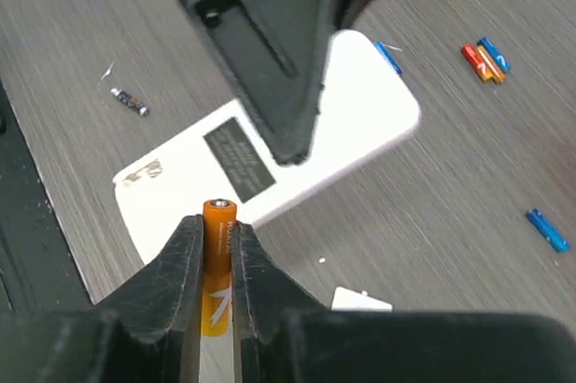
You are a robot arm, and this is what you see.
3D dist the dark label at (234, 151) to the orange battery at (217, 212) (m): 0.07
object length the dark label at (234, 151) (m): 0.03
